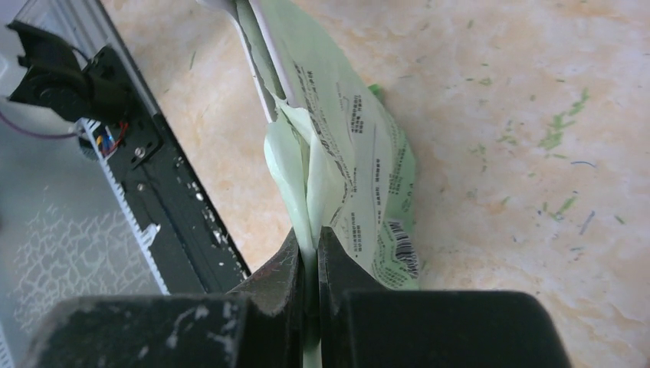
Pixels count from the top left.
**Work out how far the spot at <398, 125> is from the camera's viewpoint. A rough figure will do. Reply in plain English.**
0.36 meters.

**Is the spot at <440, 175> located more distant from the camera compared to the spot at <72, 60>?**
No

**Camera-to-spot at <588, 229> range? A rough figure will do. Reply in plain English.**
About 0.30 meters.

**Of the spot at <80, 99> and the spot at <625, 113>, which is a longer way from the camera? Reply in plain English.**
The farther one is the spot at <80, 99>.

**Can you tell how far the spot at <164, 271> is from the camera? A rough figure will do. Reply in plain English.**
Depth: 0.45 meters.

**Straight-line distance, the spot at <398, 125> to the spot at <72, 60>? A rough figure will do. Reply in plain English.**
0.40 meters or so.

